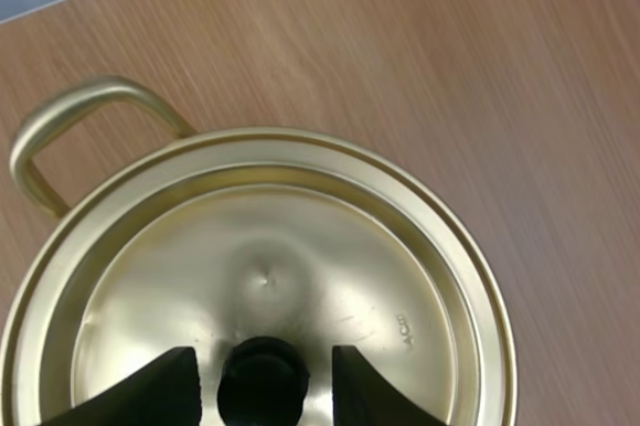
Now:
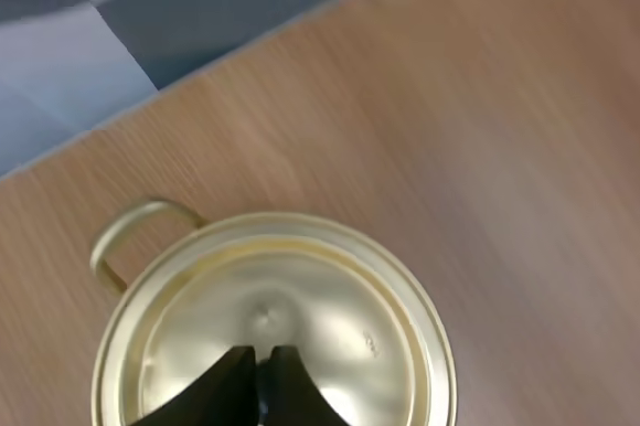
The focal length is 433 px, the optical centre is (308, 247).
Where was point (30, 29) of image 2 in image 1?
out of view
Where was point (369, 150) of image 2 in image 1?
[416, 77]
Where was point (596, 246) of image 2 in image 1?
out of view
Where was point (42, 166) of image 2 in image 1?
out of view
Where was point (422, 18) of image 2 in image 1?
out of view
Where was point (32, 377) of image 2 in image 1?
out of view
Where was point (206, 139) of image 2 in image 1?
[207, 33]
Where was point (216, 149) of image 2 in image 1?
[219, 48]
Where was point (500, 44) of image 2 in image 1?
out of view
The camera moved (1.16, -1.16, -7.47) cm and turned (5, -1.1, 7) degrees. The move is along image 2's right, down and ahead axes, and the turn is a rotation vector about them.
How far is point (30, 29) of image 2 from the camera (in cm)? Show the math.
Match in image 1: out of view, so can't triangulate
Estimated depth ≈ 22.9 cm
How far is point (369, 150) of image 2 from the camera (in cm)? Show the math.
Match in image 1: (416, 77)
Lens distortion: small
Without the rotation = (416, 77) rotated by (-5, 1.1, -7) degrees = (403, 107)
Parallax in y = 107 - 150 = -43 px
Pixels from centre = 107 - 247 = -140 px
Depth = (focal length · move down - pixels from centre · move ahead) / parallax = (433 · (-1.16) - (-140) · (-7.47)) / (-43) = (-502.28 - 1045.8) / (-43) = -1548.08 / (-43) = 36.0 cm
